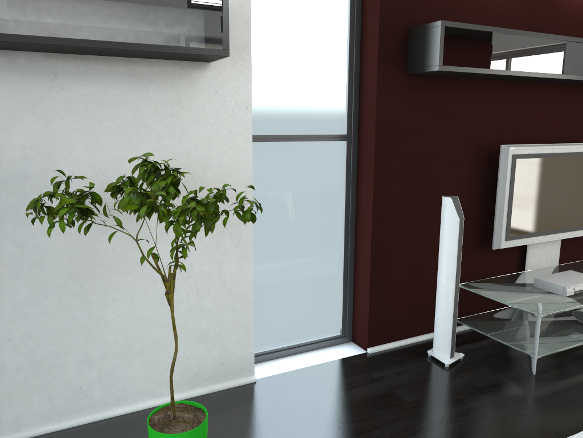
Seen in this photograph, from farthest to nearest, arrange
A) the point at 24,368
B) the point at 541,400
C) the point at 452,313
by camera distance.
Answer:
the point at 452,313, the point at 541,400, the point at 24,368

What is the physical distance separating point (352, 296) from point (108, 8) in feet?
8.27

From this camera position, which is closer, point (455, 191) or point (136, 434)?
point (136, 434)

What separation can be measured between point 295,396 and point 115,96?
2.02 meters

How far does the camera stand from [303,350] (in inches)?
145

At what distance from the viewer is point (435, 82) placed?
358cm

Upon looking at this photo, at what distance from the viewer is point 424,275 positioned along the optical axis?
3846 millimetres

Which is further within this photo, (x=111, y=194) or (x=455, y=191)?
(x=455, y=191)

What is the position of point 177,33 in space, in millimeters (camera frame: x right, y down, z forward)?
(-548, -890, 2425)

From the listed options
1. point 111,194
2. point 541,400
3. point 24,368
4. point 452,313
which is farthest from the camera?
point 452,313

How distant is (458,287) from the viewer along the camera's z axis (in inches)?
137

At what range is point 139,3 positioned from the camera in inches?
91.5

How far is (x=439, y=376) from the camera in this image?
336 centimetres

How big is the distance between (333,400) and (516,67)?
2.56m

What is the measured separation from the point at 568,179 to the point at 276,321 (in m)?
2.66

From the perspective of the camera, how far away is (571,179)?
4.16 metres

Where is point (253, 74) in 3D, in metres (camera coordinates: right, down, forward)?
(-0.24, -0.90, 3.18)

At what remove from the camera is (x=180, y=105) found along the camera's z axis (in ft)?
9.15

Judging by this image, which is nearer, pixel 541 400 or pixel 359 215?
pixel 541 400

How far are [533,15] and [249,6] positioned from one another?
2.39 metres

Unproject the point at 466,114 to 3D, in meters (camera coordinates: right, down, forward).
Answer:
(1.30, -0.78, 3.77)

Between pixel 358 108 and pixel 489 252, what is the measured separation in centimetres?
167

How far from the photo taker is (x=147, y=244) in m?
2.83
